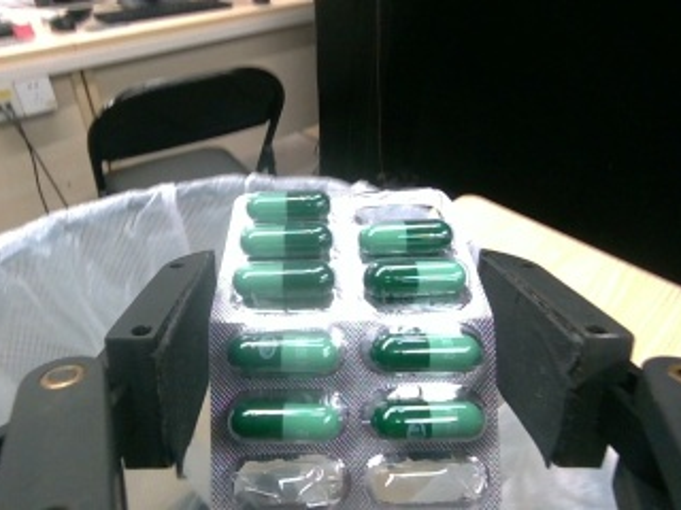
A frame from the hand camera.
measured depth of the surface at column 567, row 92: 119 centimeters
dist the surface at column 162, row 124 to the surface at column 177, row 171: 33 centimeters
more remote of the surface at column 258, row 43 and the surface at column 152, row 130: the surface at column 258, row 43
viewer distance to the surface at column 162, row 124: 93 centimeters
estimated 3D distance, the surface at column 418, row 445 to the surface at column 426, row 37: 149 centimeters
the surface at column 418, row 445-to-surface at column 426, row 37 depth gap: 131 centimeters
the surface at column 177, row 171 depth estimate: 124 centimeters
